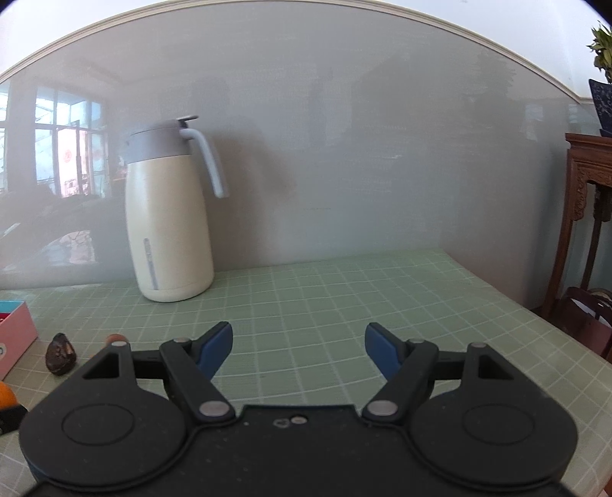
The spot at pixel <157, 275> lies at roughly 367 millimetres from the camera.
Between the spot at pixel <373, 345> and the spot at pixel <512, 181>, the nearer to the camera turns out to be the spot at pixel <373, 345>.
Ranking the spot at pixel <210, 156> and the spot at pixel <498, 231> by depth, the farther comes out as the spot at pixel <498, 231>.
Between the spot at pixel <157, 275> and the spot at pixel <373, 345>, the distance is 343 millimetres.
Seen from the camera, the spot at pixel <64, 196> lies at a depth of 417 millimetres.
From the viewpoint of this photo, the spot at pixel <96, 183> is 427 millimetres away.
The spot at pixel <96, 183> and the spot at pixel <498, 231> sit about 922 millimetres from each other.
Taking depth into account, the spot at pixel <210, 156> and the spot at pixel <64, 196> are 360 millimetres apart.
